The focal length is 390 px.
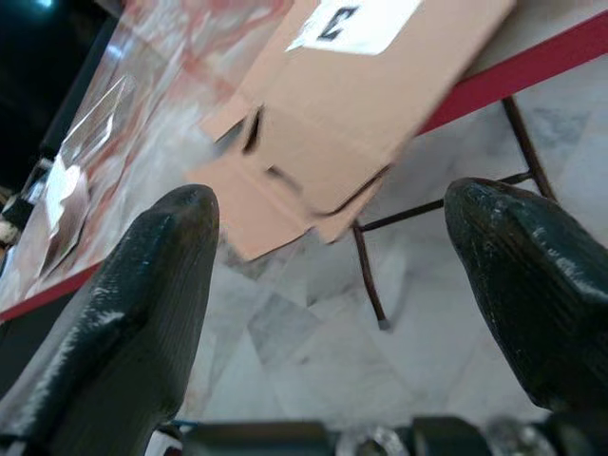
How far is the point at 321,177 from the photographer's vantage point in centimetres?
16.5

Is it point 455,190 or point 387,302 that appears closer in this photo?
point 455,190

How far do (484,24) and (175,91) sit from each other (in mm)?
307

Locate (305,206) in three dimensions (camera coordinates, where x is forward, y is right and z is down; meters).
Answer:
(0.169, 0.001, -0.009)

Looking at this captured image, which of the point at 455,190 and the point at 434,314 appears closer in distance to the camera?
the point at 455,190

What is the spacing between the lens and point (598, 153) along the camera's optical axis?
799mm

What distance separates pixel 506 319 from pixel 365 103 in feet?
0.375

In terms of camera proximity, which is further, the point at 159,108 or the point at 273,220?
the point at 159,108

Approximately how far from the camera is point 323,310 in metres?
1.043

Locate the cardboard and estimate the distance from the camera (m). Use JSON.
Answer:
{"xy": [351, 85], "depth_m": 0.175}

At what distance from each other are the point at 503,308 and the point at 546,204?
2.1 centimetres

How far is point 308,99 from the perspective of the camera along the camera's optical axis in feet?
0.654

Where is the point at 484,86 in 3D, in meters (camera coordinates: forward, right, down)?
(0.145, 0.070, -0.053)

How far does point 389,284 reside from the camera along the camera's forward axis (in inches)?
37.01

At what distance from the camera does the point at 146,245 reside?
0.211 feet

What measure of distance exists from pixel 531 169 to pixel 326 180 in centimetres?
62.8

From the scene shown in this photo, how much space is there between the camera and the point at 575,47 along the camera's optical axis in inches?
5.16

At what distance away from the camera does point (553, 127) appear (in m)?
0.864
